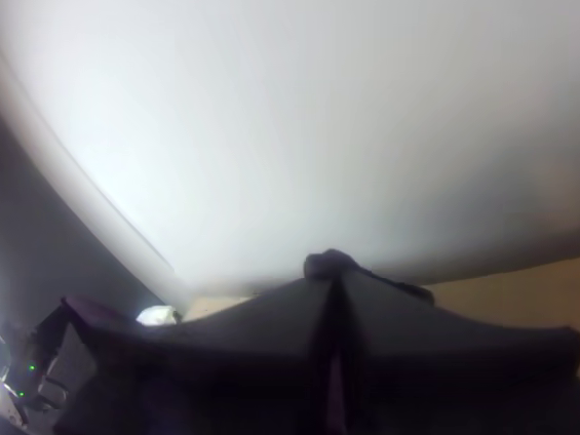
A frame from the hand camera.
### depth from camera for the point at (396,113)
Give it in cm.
43.5 centimeters

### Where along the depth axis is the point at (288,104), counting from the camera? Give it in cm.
50.2 centimeters

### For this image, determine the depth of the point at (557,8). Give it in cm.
24.1 centimeters

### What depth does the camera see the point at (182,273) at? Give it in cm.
124.0 centimeters

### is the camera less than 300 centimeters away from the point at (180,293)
yep

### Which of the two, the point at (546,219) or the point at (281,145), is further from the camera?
the point at (281,145)

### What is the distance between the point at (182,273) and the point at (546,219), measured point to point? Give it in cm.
114.0 centimeters

